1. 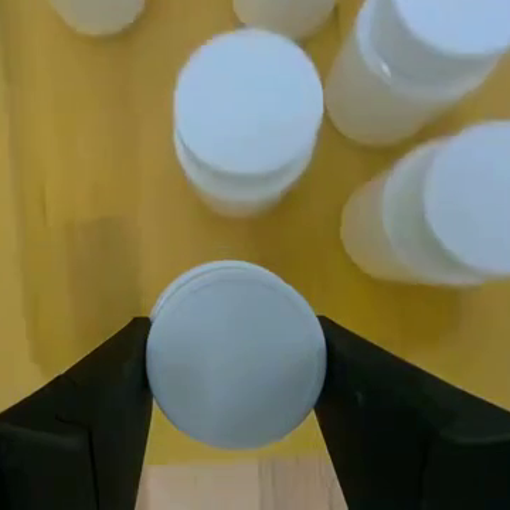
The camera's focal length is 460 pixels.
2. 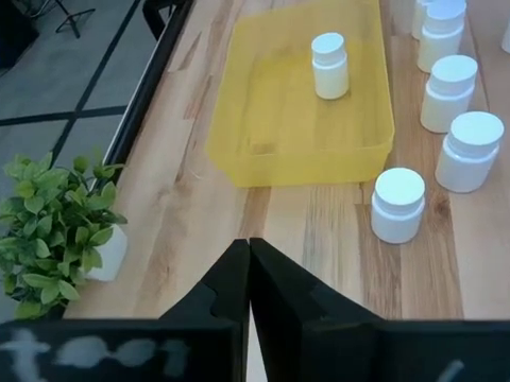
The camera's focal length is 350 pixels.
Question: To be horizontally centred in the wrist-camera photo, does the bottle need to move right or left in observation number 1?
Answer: left

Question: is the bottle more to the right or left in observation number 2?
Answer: right

